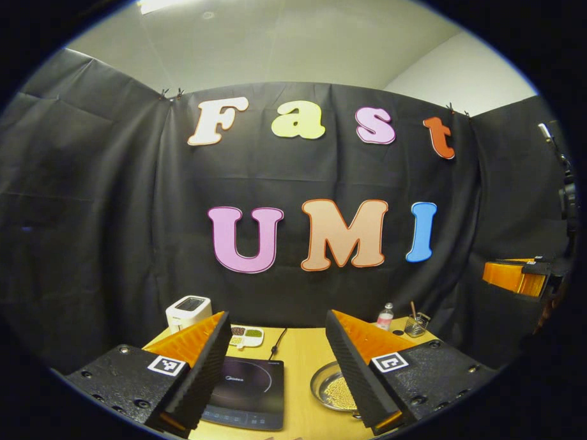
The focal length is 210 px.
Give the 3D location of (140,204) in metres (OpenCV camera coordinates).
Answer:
(-0.675, -0.082, 0.722)

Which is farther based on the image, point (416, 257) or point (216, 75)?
point (216, 75)

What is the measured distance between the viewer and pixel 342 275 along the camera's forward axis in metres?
0.760

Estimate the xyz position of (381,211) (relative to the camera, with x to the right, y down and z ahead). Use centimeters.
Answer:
(34.9, -3.8, 75.5)

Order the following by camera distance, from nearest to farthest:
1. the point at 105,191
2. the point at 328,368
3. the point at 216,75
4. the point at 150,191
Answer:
1. the point at 328,368
2. the point at 105,191
3. the point at 150,191
4. the point at 216,75

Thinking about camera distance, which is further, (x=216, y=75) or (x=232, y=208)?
(x=216, y=75)

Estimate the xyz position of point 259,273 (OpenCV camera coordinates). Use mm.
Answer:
(-131, 236, 757)

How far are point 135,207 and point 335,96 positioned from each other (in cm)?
107.4

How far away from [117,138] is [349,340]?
106.4 centimetres

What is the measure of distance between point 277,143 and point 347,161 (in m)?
0.291

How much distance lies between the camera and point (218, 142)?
2.509 feet

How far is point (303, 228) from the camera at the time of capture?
75.9 cm

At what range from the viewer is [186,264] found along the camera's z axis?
75.6cm

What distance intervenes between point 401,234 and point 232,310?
31.14 inches

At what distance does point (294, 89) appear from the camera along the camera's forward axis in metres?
0.775

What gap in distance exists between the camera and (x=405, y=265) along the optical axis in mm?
765

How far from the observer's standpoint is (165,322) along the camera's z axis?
2.411ft

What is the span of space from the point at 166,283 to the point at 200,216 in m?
0.396

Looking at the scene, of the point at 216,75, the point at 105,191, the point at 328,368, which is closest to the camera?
the point at 328,368

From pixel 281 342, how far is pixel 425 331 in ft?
2.007

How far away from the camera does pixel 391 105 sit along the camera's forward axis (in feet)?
2.535

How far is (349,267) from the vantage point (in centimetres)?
76.0
